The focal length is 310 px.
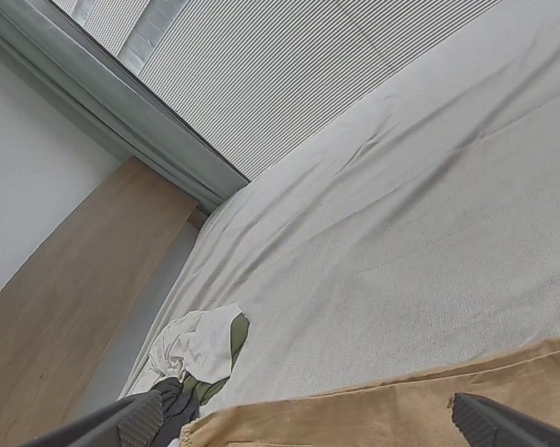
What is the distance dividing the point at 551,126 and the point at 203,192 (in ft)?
4.441

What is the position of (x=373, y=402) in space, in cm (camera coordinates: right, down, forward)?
(7.5, 14.8, 22.9)

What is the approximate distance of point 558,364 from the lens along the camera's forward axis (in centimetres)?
15.5

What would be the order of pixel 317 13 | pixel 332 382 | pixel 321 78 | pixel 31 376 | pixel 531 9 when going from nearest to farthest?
1. pixel 332 382
2. pixel 531 9
3. pixel 31 376
4. pixel 317 13
5. pixel 321 78

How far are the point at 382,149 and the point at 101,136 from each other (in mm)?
1303

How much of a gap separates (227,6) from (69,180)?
3.106 feet

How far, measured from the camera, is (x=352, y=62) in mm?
1088

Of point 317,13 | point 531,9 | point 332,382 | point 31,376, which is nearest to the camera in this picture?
point 332,382

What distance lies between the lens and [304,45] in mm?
1090

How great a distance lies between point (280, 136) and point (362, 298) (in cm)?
107.0

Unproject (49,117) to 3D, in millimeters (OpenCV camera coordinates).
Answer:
(-1085, -503, 1270)

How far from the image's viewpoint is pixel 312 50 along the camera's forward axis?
109.4 cm

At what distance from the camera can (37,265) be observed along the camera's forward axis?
916 millimetres

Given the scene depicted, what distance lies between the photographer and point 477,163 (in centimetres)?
36.9

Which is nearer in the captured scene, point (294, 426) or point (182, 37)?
point (294, 426)

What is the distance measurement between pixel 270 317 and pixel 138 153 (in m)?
1.156

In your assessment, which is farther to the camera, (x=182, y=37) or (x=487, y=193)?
(x=182, y=37)

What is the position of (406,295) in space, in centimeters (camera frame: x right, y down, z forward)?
(13.9, 7.9, 32.5)

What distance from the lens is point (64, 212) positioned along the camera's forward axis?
112.8 centimetres

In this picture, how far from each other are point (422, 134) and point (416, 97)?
203 mm

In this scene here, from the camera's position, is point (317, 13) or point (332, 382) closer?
point (332, 382)

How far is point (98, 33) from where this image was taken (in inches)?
47.74

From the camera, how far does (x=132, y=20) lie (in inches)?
45.39
